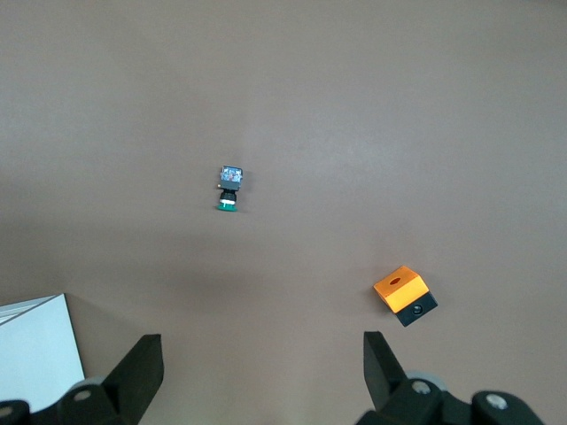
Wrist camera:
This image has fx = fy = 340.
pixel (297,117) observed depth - 63 centimeters
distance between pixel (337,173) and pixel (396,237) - 17 centimeters
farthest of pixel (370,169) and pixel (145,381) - Pixel (370,169)
